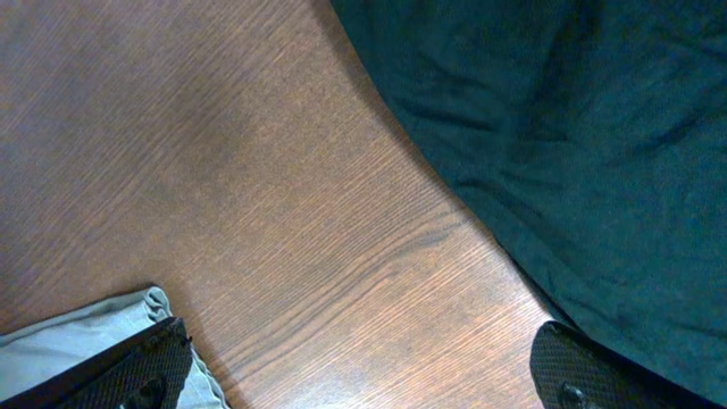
### How far away does the point at [643, 53] sit from the point where this was shot?
[A] 0.104 metres
[B] 0.048 metres
[C] 0.225 metres
[C]

### Camera-to-point at [298, 148] range?
[A] 0.463 metres
[B] 0.809 metres
[C] 0.265 metres
[C]

### What's the 3D distance the point at [298, 148] to the point at [473, 302]?
[A] 0.021 metres
[B] 0.171 metres
[C] 0.085 metres
[D] 0.042 metres
[B]

### Please determine how far apart the point at [726, 145] and the point at [383, 382] are.
[A] 2.972 metres
[B] 0.284 metres
[C] 0.621 metres
[D] 1.359 metres
[B]

### Tell me the distance from the camera to the point at [726, 145].
[A] 0.886 metres
[B] 0.451 metres
[C] 1.743 metres
[D] 0.229 metres
[D]

### camera to the point at [473, 302] distance pls
[A] 0.418 metres
[B] 0.271 metres
[C] 0.645 metres
[D] 0.176 metres
[B]

### Please give distance of the point at [643, 53] from the point at [248, 119].
[A] 0.261 metres
[B] 0.120 metres
[C] 0.056 metres
[A]

